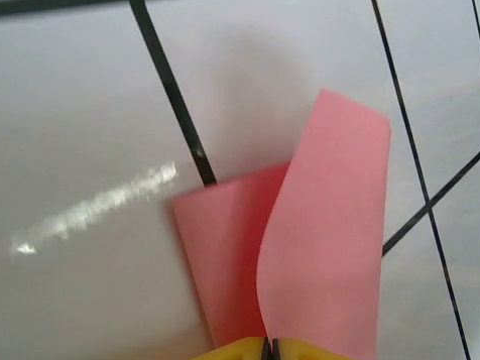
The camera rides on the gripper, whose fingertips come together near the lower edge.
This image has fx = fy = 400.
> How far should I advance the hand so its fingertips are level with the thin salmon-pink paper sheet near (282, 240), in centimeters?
1.7 cm.
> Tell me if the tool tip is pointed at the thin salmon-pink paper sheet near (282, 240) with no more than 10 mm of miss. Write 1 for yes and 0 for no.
0
